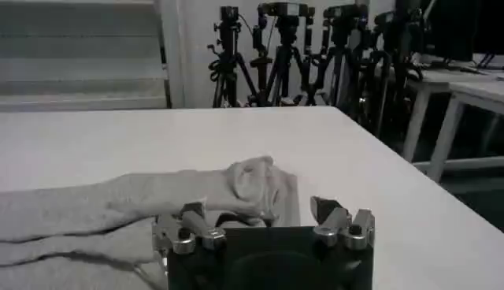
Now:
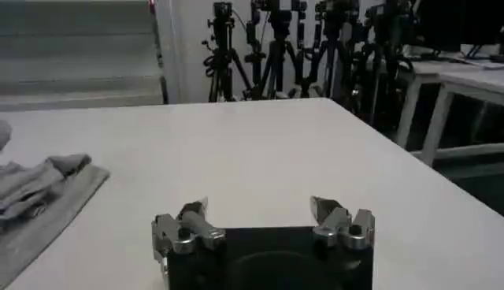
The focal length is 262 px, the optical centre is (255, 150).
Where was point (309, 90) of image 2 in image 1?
[315, 96]
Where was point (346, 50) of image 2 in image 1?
[353, 56]
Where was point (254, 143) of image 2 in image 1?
[255, 152]
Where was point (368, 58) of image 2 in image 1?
[376, 66]
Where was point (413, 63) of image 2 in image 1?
[423, 72]
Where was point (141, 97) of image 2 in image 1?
[144, 100]
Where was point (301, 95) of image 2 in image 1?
[306, 102]
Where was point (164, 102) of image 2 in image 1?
[168, 105]
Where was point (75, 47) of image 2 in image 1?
[82, 48]
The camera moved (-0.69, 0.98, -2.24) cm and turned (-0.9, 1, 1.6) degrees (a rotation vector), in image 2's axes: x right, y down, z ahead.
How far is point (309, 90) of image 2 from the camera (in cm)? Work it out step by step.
In image 1: (315, 96)
Lens distortion: small
Corrected for the turn = (315, 96) rotated by (0.9, -1, -1.6) degrees = (309, 90)
Disparity in x = 309 − 309 = 0 px, too small to triangulate
Estimated depth ≈ 140.9 cm
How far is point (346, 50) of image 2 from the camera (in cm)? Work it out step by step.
In image 1: (353, 56)
Lens distortion: small
Corrected for the turn = (353, 56) rotated by (0.9, -1, -1.6) degrees = (346, 49)
Disparity in y = 49 − 50 = -1 px, too small to triangulate
Estimated depth ≈ 121.3 cm
